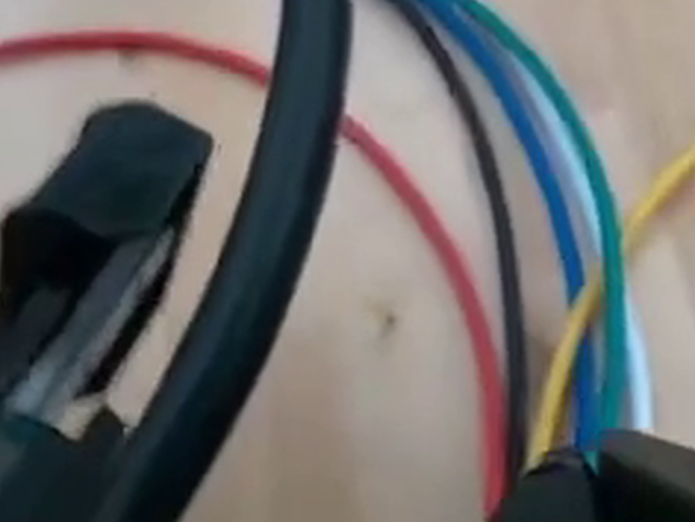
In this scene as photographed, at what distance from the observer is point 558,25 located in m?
0.297

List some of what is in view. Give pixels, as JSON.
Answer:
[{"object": "thick black hose", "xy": [251, 210]}, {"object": "cables", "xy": [566, 252]}]

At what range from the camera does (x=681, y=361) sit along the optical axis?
0.229 meters

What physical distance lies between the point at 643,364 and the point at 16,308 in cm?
14.2

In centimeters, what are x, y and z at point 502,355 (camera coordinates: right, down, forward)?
(4.0, 2.4, 24.3)

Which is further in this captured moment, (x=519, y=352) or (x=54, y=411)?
(x=519, y=352)

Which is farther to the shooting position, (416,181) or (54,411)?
(416,181)

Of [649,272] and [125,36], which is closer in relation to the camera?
[649,272]

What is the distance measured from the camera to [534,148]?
0.901 ft

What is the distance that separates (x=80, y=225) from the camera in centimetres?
18.0

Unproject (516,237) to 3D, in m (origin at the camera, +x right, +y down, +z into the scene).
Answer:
(0.047, -0.006, 0.261)

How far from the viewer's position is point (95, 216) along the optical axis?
0.179 metres

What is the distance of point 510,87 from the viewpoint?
0.289 meters

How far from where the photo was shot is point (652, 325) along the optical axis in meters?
0.236

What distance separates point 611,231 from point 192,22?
6.69 inches

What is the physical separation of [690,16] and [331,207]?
12.4 centimetres

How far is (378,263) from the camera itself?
270mm
